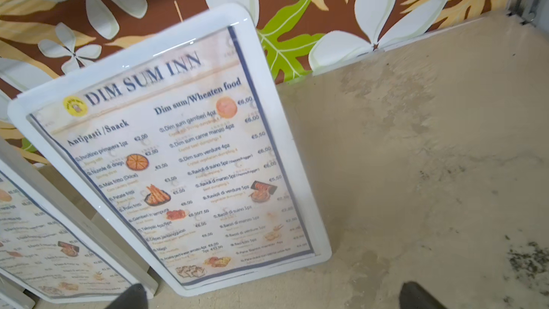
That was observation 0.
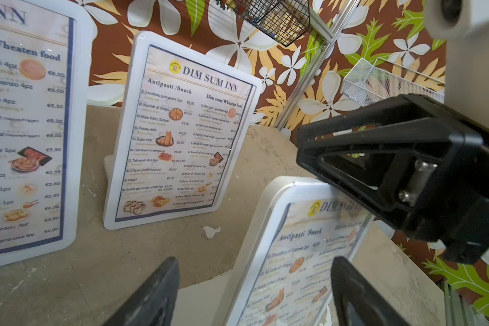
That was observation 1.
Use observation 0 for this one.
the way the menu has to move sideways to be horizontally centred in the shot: right.
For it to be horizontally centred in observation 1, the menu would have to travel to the left.
